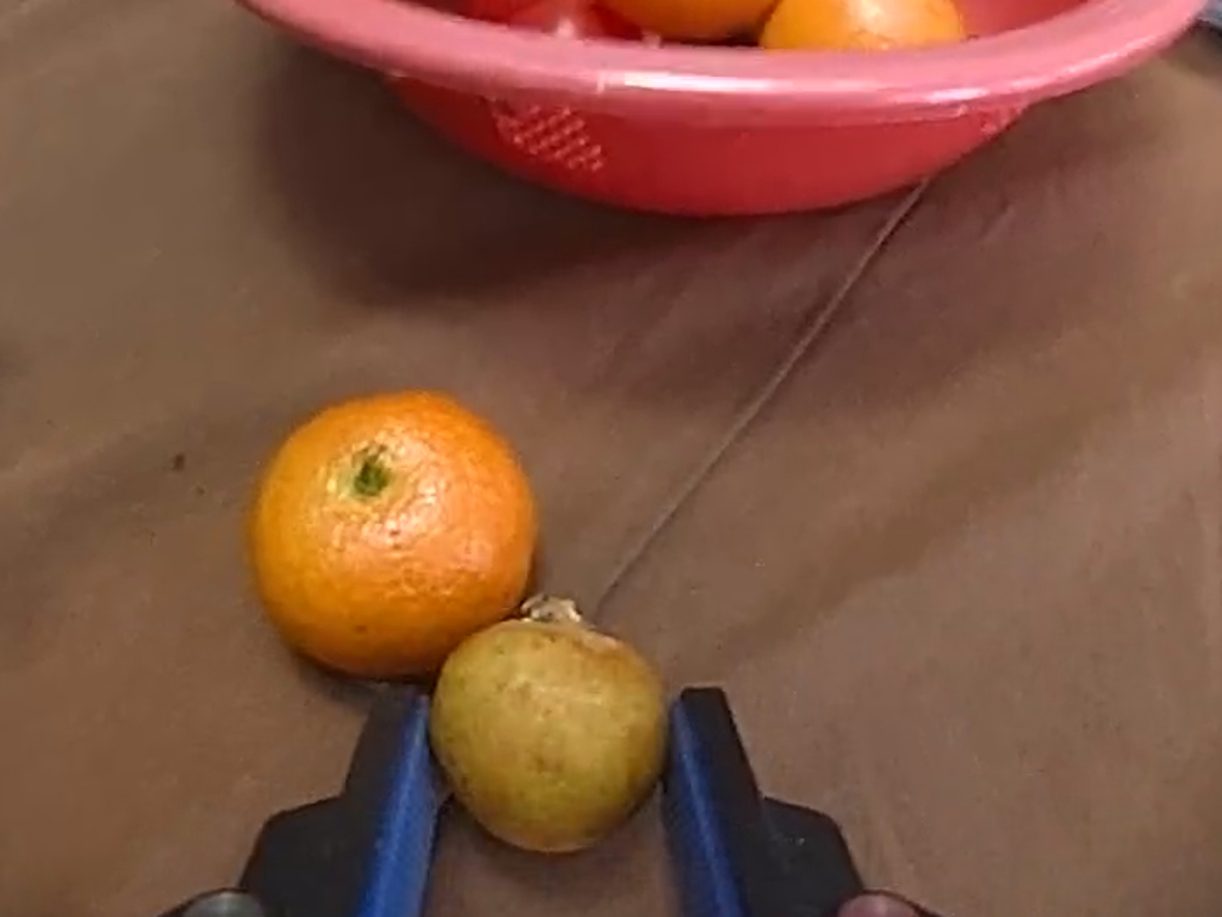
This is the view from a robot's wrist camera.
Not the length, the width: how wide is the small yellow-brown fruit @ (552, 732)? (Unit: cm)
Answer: 2.8 cm
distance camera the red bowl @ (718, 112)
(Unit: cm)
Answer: 12.9 cm
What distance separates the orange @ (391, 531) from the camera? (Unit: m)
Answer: 0.131 m
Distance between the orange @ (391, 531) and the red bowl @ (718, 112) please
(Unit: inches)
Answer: 2.6 in
